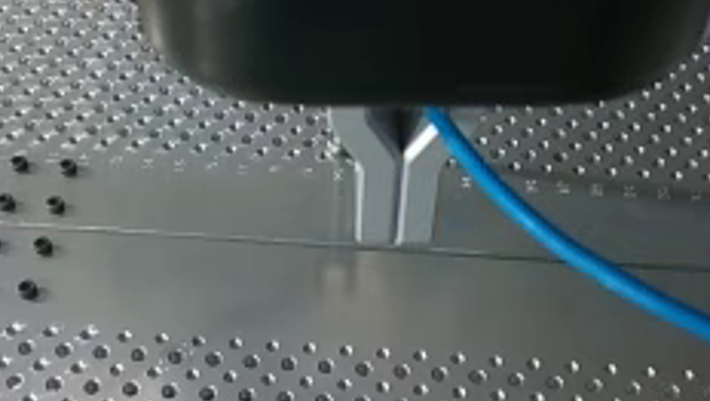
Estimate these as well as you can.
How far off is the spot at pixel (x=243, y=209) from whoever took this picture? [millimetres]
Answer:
556 millimetres
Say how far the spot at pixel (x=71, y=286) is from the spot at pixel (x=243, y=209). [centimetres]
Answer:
10.8 centimetres
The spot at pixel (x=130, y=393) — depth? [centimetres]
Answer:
48.3 centimetres
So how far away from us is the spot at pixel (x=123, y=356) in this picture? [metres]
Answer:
0.491 metres
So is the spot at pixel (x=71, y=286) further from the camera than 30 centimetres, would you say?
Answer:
Yes
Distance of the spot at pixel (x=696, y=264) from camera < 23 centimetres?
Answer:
No
